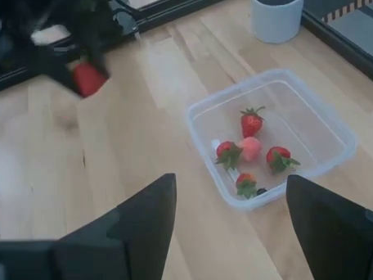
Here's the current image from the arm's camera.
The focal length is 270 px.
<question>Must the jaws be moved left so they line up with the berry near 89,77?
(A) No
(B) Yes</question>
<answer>B</answer>
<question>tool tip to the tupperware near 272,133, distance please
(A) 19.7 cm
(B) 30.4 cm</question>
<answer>B</answer>
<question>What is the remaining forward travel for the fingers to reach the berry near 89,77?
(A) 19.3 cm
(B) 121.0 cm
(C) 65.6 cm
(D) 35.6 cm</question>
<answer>A</answer>
